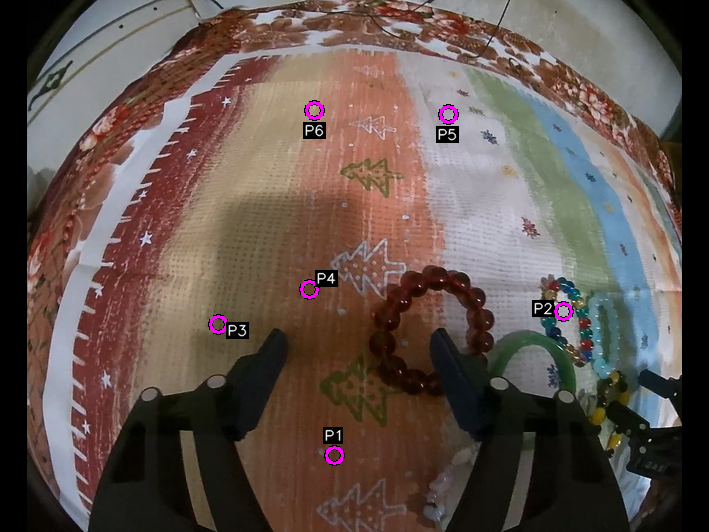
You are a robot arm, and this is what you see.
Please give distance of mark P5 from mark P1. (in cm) 30.9 cm
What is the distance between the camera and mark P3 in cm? 12.0 cm
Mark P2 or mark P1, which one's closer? mark P1
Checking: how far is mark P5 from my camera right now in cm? 22.4 cm
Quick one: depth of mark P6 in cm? 20.5 cm
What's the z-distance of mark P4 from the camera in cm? 13.4 cm
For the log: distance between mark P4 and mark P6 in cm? 18.0 cm
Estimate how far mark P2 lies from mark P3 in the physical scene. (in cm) 22.9 cm
